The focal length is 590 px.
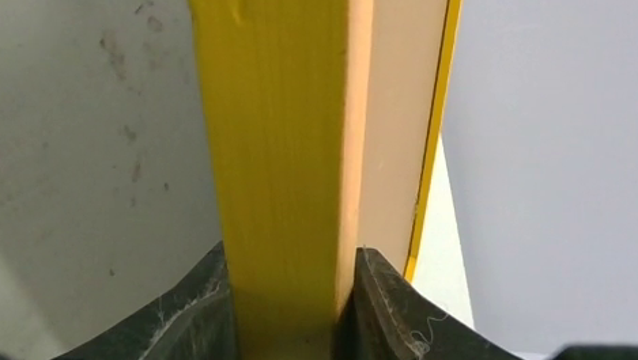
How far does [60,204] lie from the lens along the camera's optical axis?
0.726 ft

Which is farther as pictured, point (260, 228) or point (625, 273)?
point (625, 273)

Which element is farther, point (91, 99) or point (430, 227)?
point (430, 227)

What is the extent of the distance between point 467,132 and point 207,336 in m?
0.730

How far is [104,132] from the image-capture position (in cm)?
24.2

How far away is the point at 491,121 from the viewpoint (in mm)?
755

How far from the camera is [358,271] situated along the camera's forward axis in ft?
0.377

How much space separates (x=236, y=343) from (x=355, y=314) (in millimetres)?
23

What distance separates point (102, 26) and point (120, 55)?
14mm

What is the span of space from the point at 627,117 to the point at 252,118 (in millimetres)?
713

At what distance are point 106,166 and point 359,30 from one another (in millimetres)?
193

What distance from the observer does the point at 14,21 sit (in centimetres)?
20.5

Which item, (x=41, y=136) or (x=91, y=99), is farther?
(x=91, y=99)

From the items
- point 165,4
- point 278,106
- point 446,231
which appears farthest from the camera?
point 446,231

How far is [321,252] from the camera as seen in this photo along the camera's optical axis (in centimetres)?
9.3

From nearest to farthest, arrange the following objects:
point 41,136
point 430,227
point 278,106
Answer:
point 278,106 < point 41,136 < point 430,227

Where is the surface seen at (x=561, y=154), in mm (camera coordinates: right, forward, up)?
(303, 743, 32)

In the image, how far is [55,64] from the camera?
0.221 m

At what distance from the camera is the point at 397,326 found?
88 mm

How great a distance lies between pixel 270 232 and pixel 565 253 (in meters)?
0.804

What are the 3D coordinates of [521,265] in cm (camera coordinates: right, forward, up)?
(29.0, 85.0, -12.3)

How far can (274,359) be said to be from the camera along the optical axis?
11.2 centimetres

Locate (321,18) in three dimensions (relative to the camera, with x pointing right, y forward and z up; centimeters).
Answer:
(0.0, 6.9, 1.9)
